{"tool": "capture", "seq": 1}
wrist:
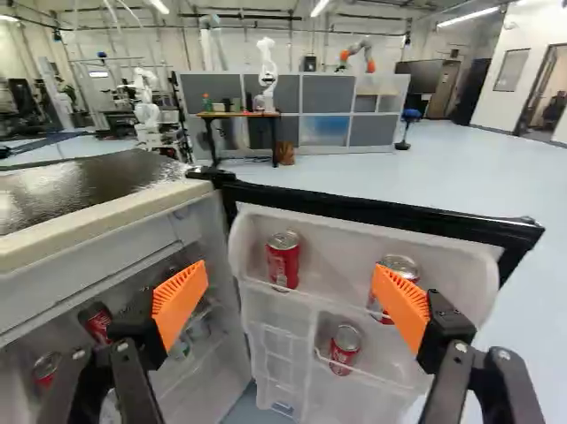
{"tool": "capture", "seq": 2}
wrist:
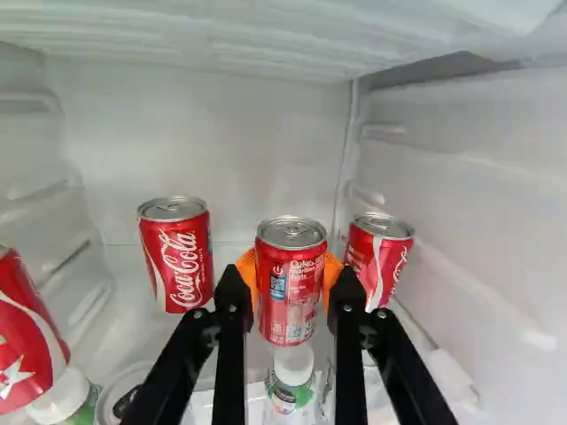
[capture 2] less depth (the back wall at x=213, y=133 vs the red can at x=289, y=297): the red can
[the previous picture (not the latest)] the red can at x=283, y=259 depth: 36.1 cm
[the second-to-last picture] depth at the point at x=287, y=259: 36.2 cm
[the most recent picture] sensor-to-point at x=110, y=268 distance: 33.0 cm
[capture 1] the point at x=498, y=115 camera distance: 613.6 cm
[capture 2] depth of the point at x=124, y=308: 35.6 cm
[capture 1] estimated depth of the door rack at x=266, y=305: 44.4 cm
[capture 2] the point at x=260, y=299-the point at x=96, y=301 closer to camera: the point at x=260, y=299
